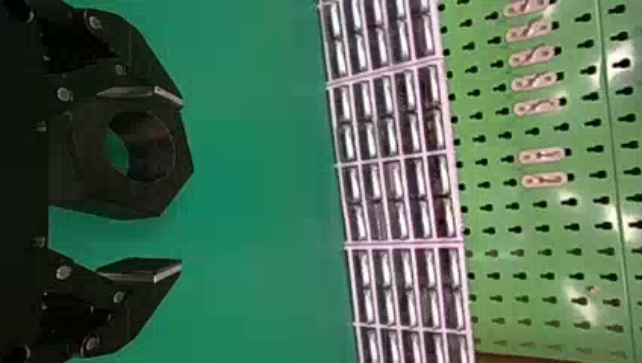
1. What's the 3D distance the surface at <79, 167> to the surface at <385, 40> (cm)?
approximately 57 centimetres
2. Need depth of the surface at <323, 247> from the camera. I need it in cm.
approximately 58 centimetres
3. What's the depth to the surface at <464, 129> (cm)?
approximately 71 centimetres
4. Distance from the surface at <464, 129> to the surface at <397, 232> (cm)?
approximately 28 centimetres
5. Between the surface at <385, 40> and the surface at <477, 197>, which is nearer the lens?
the surface at <385, 40>
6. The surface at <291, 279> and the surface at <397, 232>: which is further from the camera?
the surface at <397, 232>
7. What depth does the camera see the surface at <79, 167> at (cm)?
approximately 18 centimetres
